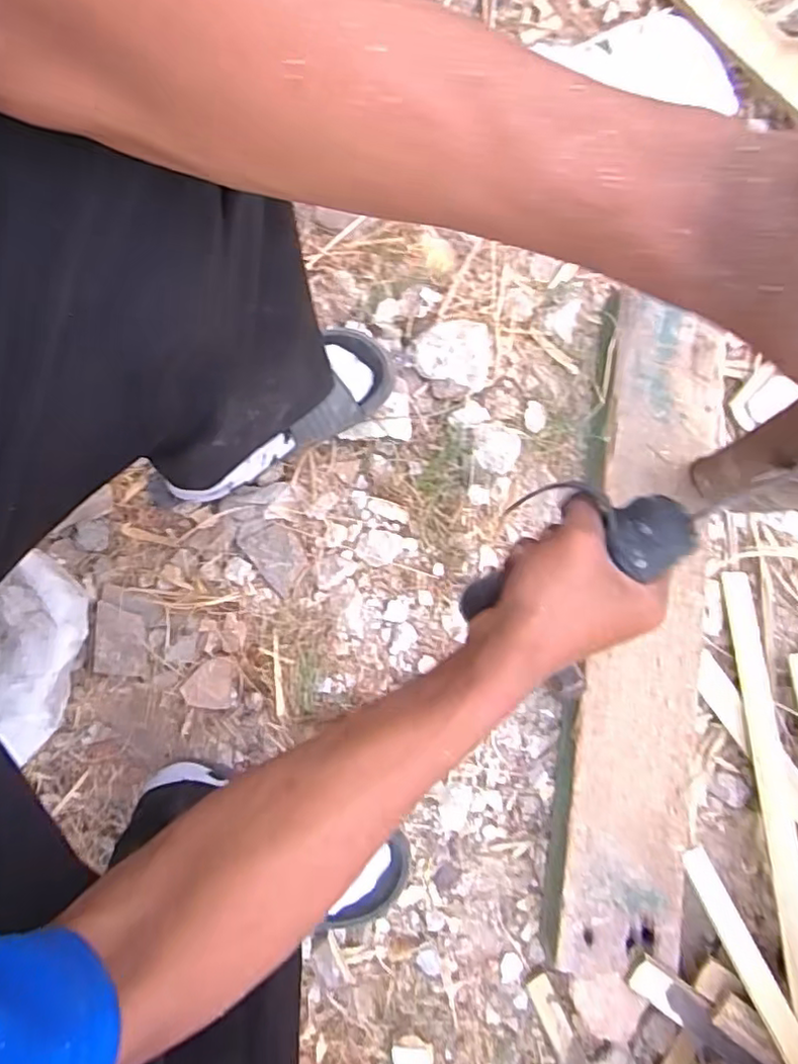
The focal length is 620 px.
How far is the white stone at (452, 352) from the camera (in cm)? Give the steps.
Edges: (411, 356), (493, 356)
True size ≈ 8.7 cm
Size in the image = 493 - 411 = 82 px
Distance from the camera = focal length · true size / size in the image = 620 · 8.7 / 82 = 65.8 cm
